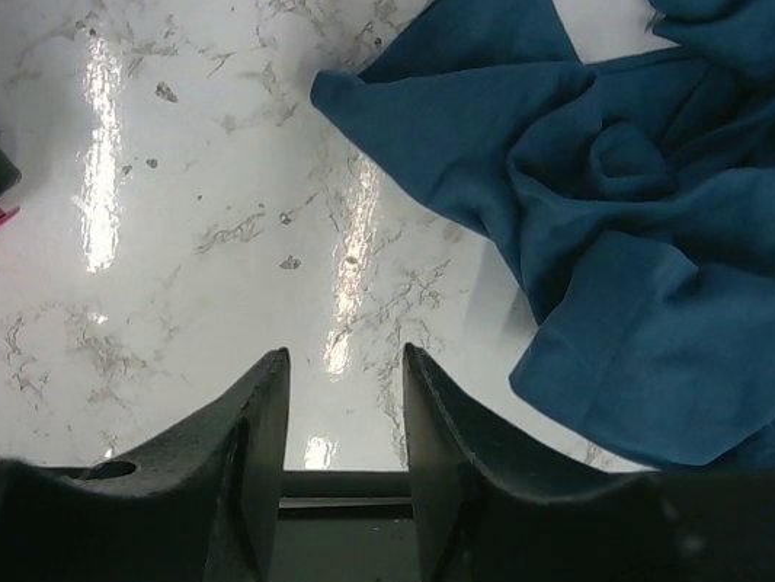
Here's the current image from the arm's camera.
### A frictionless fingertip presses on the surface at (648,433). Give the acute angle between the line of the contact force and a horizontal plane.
about 47 degrees

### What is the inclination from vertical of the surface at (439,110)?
about 76 degrees

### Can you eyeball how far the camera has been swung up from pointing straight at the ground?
about 28 degrees

